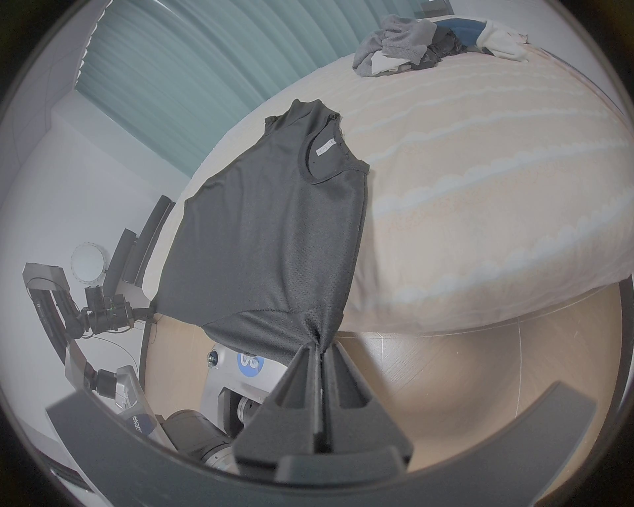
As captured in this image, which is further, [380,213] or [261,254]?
[261,254]

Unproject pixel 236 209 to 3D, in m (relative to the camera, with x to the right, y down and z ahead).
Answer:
(-0.143, -0.080, 0.285)

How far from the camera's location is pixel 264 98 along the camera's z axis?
1206 mm

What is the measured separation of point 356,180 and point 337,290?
0.340 ft

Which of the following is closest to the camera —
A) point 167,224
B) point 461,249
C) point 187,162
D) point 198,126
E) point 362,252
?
point 461,249

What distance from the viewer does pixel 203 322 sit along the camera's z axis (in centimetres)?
22.4

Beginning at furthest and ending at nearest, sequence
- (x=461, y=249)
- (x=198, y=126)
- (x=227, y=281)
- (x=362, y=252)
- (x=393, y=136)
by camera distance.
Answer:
(x=198, y=126) → (x=227, y=281) → (x=393, y=136) → (x=362, y=252) → (x=461, y=249)

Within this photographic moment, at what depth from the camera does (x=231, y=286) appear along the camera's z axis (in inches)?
8.43

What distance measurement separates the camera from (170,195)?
1.84 meters

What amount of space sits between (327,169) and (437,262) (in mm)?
152

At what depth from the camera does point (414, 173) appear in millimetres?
135

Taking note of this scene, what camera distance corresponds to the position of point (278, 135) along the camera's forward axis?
0.33 metres

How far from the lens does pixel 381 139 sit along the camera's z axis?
0.582 feet

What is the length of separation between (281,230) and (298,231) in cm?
3.1

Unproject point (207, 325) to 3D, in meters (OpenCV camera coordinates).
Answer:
(-0.161, 0.106, 0.216)

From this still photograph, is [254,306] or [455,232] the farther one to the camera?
[254,306]

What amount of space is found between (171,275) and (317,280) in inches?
17.57

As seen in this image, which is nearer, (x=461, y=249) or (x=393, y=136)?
(x=461, y=249)

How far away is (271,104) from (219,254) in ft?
3.06

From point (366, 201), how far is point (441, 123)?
14.5cm

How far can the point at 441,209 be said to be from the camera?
11.1 centimetres

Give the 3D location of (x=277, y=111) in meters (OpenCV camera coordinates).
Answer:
(-0.147, -0.543, 0.528)

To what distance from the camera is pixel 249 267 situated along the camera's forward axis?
20.6cm
